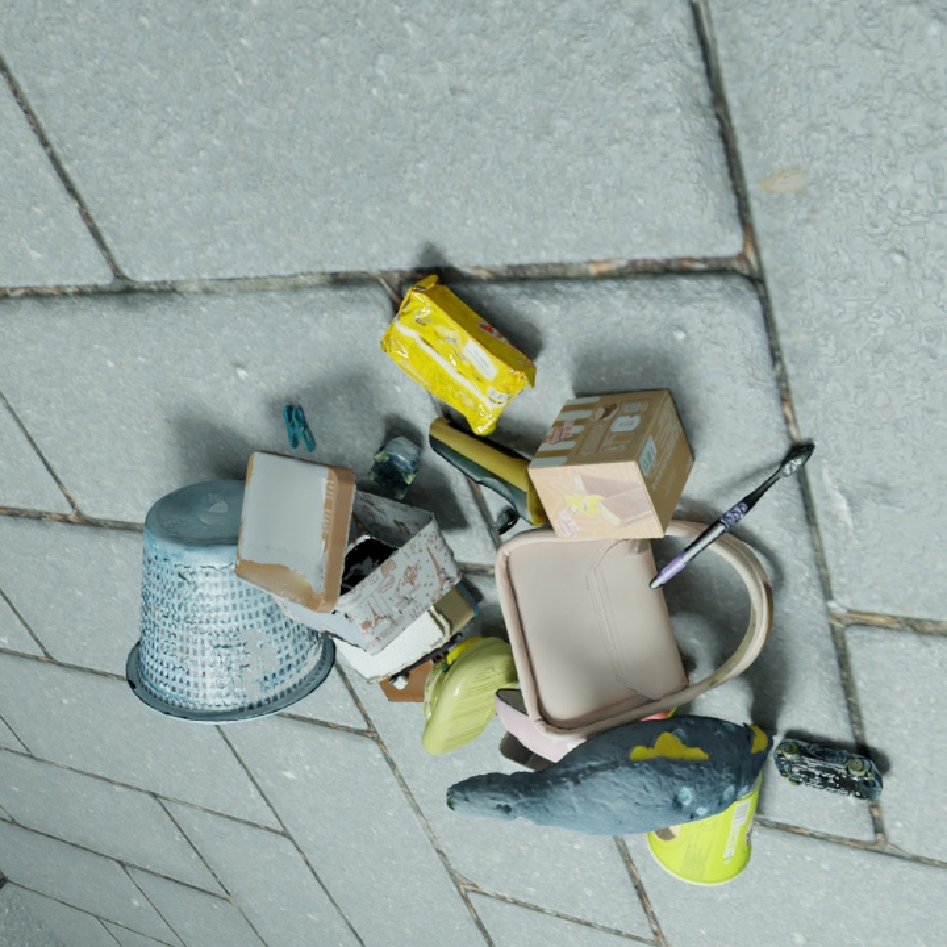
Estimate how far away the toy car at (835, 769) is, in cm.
114.0
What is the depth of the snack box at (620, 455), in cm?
96.0
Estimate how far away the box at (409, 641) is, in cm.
127.1
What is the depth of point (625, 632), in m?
1.006
